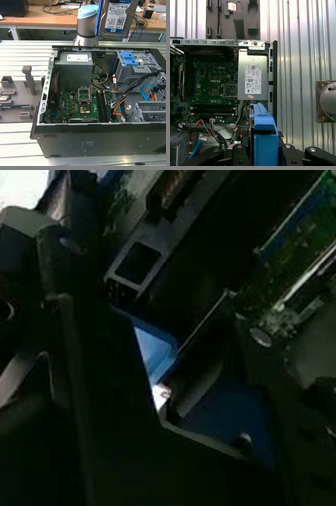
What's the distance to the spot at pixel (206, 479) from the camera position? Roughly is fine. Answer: 9 cm, roughly.
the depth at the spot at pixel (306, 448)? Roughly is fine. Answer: It's roughly 10 cm from the lens.
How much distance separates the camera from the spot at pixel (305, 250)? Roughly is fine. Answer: The camera is 50 cm from the spot at pixel (305, 250).
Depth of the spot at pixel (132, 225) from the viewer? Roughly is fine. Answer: 12 cm or so.
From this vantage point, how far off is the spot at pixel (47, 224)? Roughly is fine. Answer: It's about 12 cm away.
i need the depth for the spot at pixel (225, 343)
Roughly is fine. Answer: That's 12 cm.
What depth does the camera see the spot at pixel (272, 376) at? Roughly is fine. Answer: About 12 cm from the camera.
